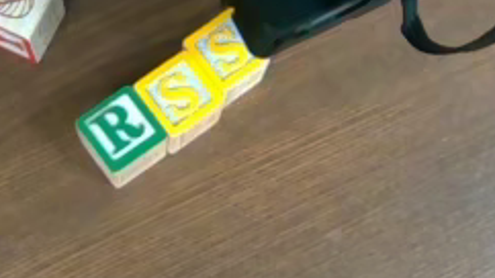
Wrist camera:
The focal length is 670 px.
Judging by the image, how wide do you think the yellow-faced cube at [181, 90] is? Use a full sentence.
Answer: To fit around the yellow-faced cube at [181, 90], the fingers should spread 3.1 centimetres.
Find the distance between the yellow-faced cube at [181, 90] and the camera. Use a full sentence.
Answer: From the viewpoint of this photo, the yellow-faced cube at [181, 90] is 29.6 centimetres away.
